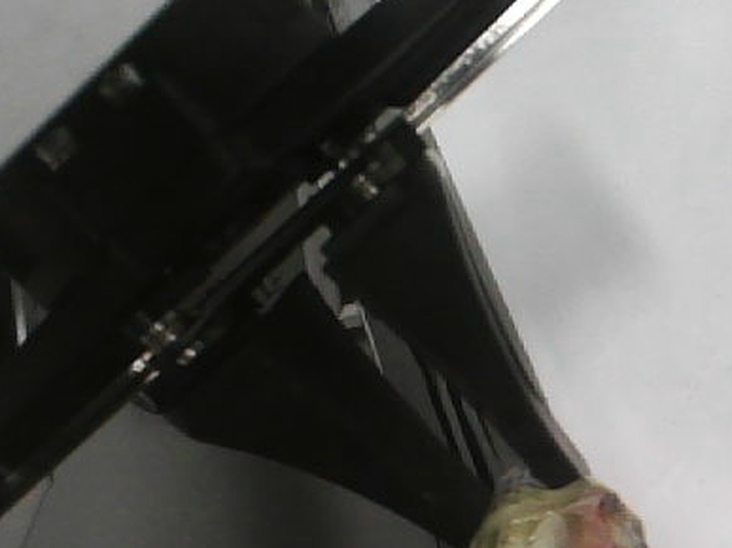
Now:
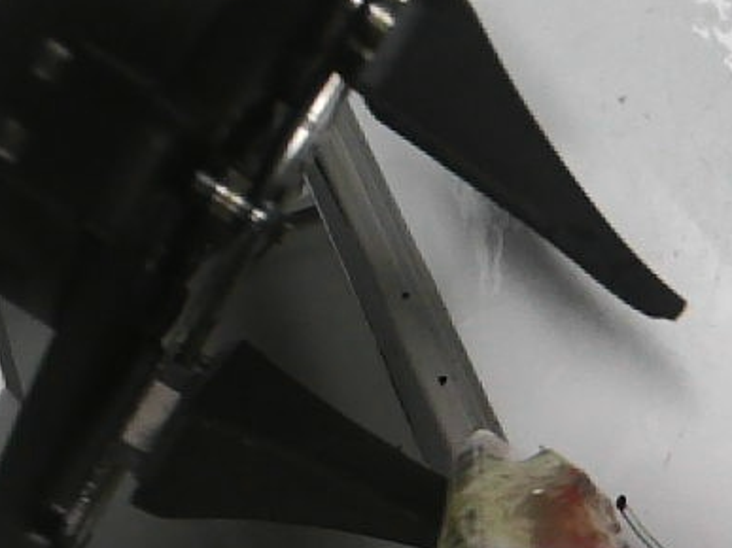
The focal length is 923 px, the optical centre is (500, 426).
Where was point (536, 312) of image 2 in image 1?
[652, 405]
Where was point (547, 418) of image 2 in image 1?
[660, 525]
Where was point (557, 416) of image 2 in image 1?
[672, 524]
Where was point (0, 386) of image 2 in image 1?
hidden
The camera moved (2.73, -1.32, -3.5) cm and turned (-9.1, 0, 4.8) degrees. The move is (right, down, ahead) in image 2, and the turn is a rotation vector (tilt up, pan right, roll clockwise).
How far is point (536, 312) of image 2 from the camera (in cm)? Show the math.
In image 1: (652, 405)
Lens distortion: small
With the camera's turn undone = (652, 405) rotated by (9.1, 0, -4.8) degrees = (646, 244)
Shift in x = 646 - 536 = 110 px
Pixels from centre = 646 - 500 = 146 px
Depth = (focal length · move right - pixels from centre · move ahead) / shift = (923 · 2.73 - 146 · (-3.5)) / 110 = (2519.79 - (-511)) / 110 = 3030.79 / 110 = 27.6 cm
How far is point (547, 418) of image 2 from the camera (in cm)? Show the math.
In image 1: (660, 525)
Lens distortion: small
With the camera's turn undone = (660, 525) rotated by (9.1, 0, -4.8) degrees = (661, 364)
Shift in x = 661 - 547 = 114 px
Pixels from centre = 661 - 500 = 161 px
Depth = (focal length · move right - pixels from centre · move ahead) / shift = (923 · 2.73 - 161 · (-3.5)) / 114 = (2519.79 - (-563.5)) / 114 = 3083.29 / 114 = 27.0 cm
